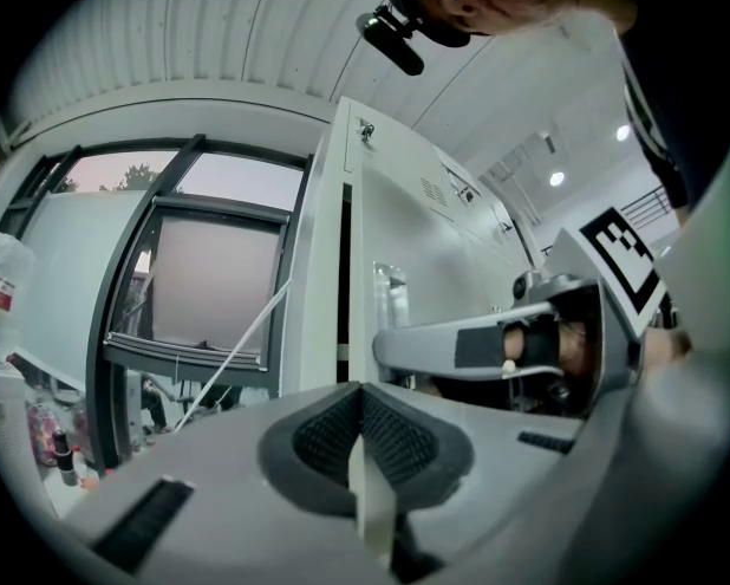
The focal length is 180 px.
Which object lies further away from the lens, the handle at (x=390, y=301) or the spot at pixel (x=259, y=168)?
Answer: the spot at pixel (x=259, y=168)
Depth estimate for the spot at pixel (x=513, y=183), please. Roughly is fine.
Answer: 359 centimetres
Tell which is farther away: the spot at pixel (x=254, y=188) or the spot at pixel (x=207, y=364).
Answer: the spot at pixel (x=254, y=188)
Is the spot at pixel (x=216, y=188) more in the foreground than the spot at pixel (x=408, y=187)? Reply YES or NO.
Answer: NO
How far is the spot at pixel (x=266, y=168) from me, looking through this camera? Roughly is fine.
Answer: 108 centimetres
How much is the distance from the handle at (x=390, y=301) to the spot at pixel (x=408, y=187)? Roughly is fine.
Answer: 26 centimetres
